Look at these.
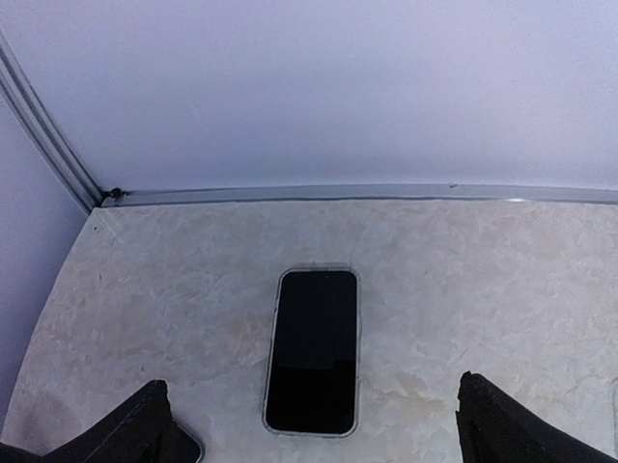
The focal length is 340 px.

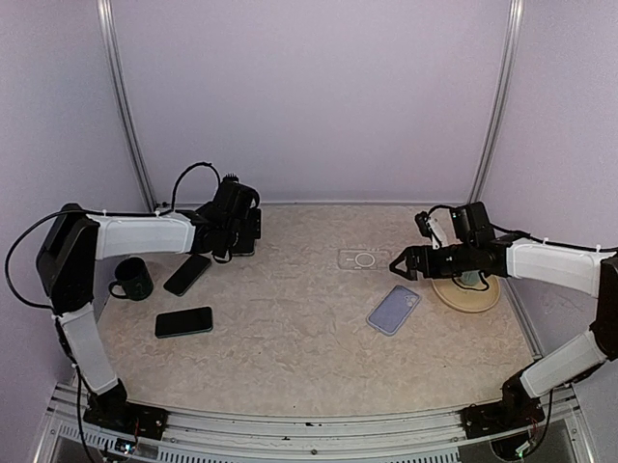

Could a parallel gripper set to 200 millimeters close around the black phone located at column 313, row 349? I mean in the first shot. yes
